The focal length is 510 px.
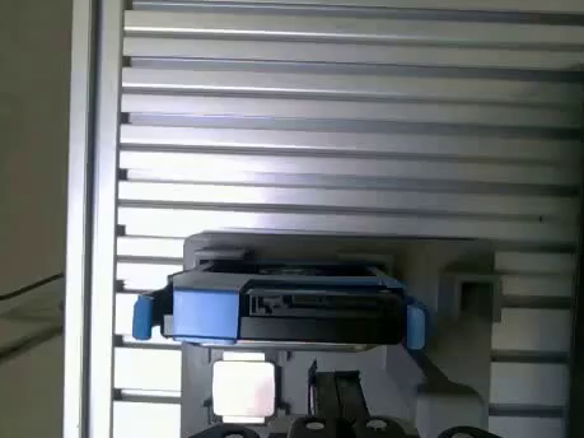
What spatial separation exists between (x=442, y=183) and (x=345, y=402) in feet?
0.819

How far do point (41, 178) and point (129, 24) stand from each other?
0.914 metres

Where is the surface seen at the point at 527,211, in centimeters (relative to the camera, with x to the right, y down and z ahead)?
(16.5, -0.5, 35.1)

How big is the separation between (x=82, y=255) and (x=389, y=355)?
0.737 ft

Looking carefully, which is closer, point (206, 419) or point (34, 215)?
point (206, 419)

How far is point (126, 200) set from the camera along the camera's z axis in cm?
36.1

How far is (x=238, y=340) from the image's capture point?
0.199 metres

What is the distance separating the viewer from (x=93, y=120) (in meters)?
0.366

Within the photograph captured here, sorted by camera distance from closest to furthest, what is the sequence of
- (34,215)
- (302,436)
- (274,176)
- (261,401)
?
(302,436)
(261,401)
(274,176)
(34,215)

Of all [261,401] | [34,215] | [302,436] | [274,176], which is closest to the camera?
[302,436]

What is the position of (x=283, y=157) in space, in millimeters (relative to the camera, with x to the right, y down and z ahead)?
(-6, -43, 356)

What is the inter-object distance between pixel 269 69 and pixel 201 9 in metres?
0.064

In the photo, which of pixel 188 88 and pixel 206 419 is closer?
pixel 206 419

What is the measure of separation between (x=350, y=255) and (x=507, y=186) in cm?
12.0

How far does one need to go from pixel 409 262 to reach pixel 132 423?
228mm

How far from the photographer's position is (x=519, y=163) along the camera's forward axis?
1.154 feet

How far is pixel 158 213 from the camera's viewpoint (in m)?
0.358

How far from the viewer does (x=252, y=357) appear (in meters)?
0.336

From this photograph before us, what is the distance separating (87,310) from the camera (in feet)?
1.176

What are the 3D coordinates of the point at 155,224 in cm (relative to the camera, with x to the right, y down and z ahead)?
(-9.6, 0.4, 35.8)

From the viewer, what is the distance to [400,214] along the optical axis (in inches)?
13.90

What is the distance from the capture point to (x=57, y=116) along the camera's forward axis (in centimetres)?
116.2

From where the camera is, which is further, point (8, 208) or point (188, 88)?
point (8, 208)
